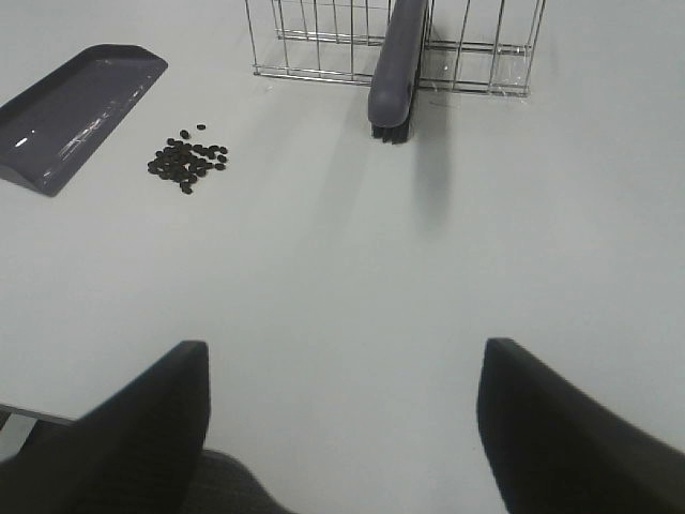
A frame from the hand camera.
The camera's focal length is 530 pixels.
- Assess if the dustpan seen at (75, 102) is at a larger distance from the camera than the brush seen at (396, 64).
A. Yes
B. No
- A
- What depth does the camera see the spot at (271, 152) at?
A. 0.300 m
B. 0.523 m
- B
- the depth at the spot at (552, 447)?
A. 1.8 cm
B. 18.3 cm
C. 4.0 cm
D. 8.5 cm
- D
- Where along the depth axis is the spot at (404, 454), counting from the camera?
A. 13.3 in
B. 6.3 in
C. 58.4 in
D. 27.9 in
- A
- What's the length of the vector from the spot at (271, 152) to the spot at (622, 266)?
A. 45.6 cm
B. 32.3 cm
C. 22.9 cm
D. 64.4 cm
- B
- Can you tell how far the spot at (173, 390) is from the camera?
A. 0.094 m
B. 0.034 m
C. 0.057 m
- A
